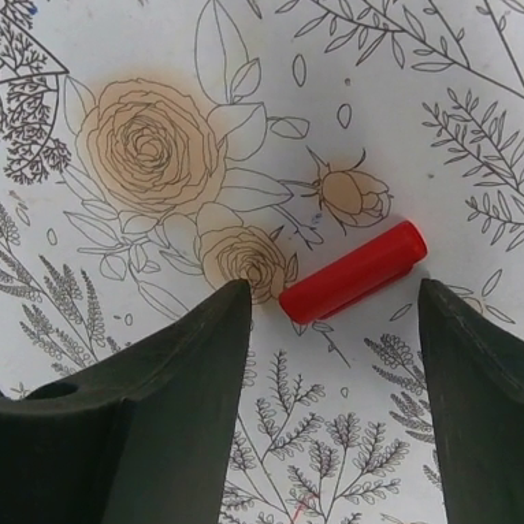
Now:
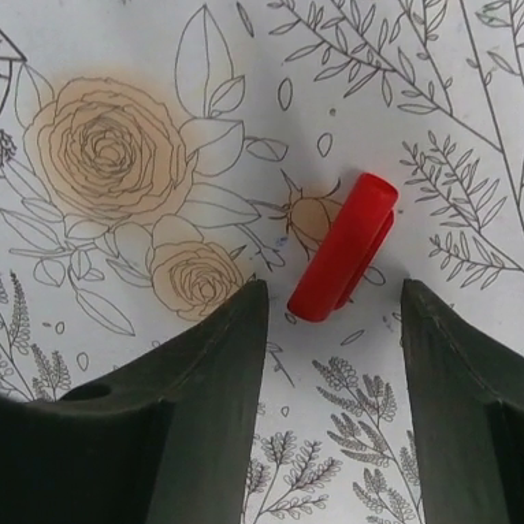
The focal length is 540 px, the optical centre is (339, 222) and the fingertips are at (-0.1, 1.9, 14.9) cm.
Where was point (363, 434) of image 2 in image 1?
[426, 413]
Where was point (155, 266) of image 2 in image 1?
[203, 253]
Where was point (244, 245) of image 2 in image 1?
[281, 226]
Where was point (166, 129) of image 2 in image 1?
[195, 119]
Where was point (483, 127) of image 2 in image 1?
[505, 77]
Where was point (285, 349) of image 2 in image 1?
[335, 328]
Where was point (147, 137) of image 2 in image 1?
[179, 130]
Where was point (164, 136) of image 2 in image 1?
[194, 126]
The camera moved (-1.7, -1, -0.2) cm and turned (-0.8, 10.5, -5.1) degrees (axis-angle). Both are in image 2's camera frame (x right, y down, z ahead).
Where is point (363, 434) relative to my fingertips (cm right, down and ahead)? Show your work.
In image 1: (426, 413)
Lens distortion: small
With the camera's turn undone = (426, 413) rotated by (0.8, -10.5, 5.1) degrees = (310, 405)
Shift in x = 310 - 363 = -53 px
Pixels from centre = 310 - 339 = -29 px
Depth = (focal length · move right - pixels from centre · move ahead) / shift = (540 · (-1.7) - (-29) · (-0.2)) / (-53) = (-918 - 5.8) / (-53) = -923.8 / (-53) = 17.4 cm
Right of the camera = (x - centre x) · depth / focal length = (363 - 339) · 17.4 / 540 = 0.8 cm
Down from the camera = (y - centre y) · depth / focal length = (434 - 222) · 17.4 / 540 = 6.8 cm
Offset = (right, down, depth) - fingertips = (0.8, 6.8, 17.4) - (-0.1, 1.9, 14.9) = (0.9, 4.9, 2.5) cm
Between the fingers? no
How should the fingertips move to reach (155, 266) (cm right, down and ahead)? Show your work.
In image 1: (203, 253)
Lens distortion: small
With the camera's turn undone = (203, 253) rotated by (0.8, -10.5, 5.1) degrees = (90, 230)
Shift in x = 90 - 155 = -65 px
Pixels from centre = 90 - 339 = -249 px
Depth = (focal length · move right - pixels from centre · move ahead) / shift = (540 · (-1.7) - (-249) · (-0.2)) / (-65) = (-918 - 49.8) / (-65) = -967.8 / (-65) = 14.9 cm
Right of the camera = (x - centre x) · depth / focal length = (155 - 339) · 14.9 / 540 = -5.1 cm
Down from the camera = (y - centre y) · depth / focal length = (266 - 222) · 14.9 / 540 = 1.2 cm
Offset = (right, down, depth) - fingertips = (-5.1, 1.2, 14.9) - (-0.1, 1.9, 14.9) = (-5.0, -0.7, 0.0) cm
Between the fingers? maybe
